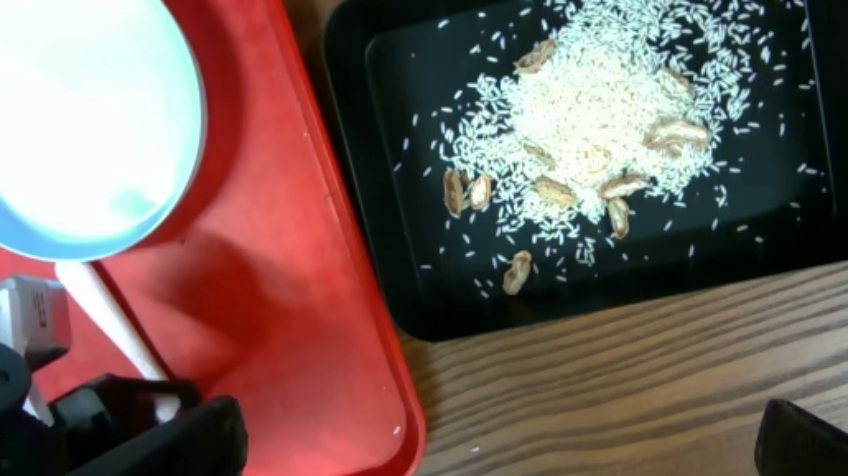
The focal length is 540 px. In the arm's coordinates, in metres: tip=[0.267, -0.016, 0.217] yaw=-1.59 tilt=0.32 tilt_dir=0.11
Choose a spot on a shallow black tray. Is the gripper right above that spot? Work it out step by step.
Shallow black tray: pixel (400, 65)
Going straight down, the gripper lands at: (517, 245)
Gap right in the picture ≈ -0.069 m
Gap up in the picture ≈ 0.105 m
Picture right, in the arm's axes = (cos(yaw), sin(yaw)) = (cos(-1.59), sin(-1.59)) = (-0.019, -1.000)
Picture up, in the arm's axes = (-sin(yaw), cos(yaw)) = (1.000, -0.019)
Move = gap right * picture right + gap up * picture up = -0.069 * (-0.019, -1.000) + 0.105 * (1.000, -0.019) = (0.106, 0.067) m
Target = tip + move = (0.267, -0.016) + (0.106, 0.067) = (0.373, 0.051) m
Length of the move = sqrt(0.106^2 + 0.067^2) = 0.125 m
Lined up (within 0.02 m)? 0.125 >= 0.02, so no
